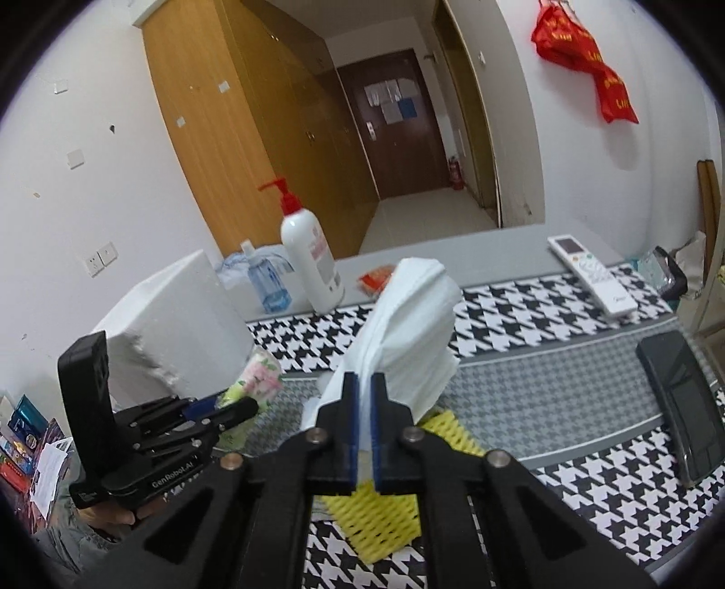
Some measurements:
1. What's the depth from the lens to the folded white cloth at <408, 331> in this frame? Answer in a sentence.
The distance between the lens and the folded white cloth at <408, 331> is 0.144m.
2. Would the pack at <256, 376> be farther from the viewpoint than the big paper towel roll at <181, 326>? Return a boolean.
False
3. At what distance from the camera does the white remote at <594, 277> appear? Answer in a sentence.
Looking through the camera, the white remote at <594, 277> is about 0.250m away.
